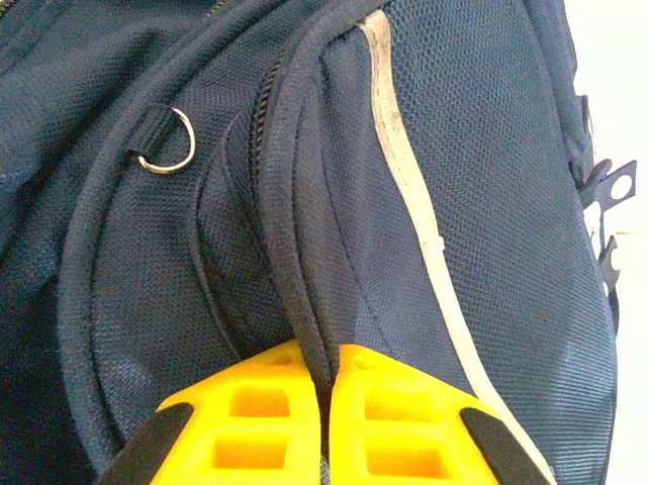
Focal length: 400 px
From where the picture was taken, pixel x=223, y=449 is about 60 mm away.
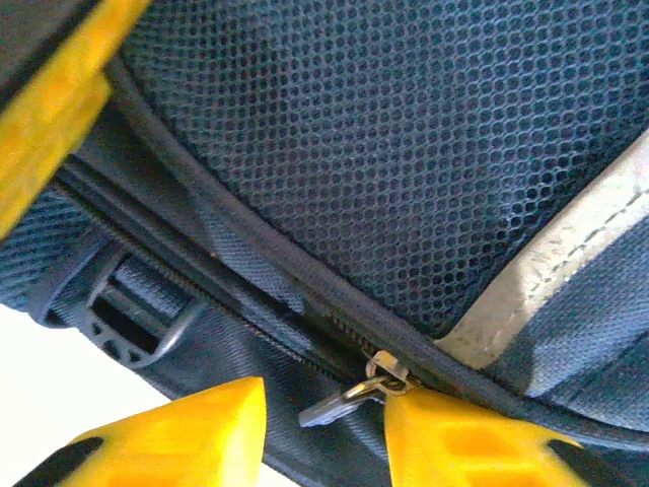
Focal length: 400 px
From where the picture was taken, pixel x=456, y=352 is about 80 mm away.
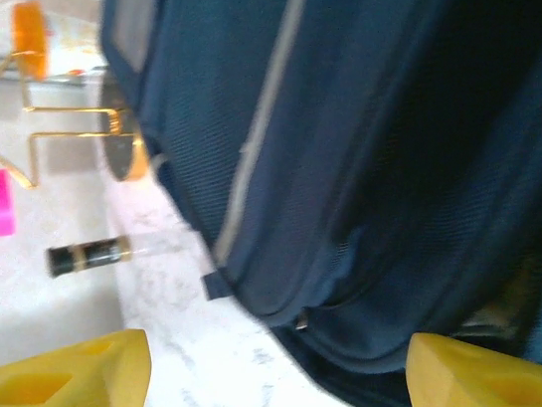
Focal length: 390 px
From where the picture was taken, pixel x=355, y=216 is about 111 mm away.
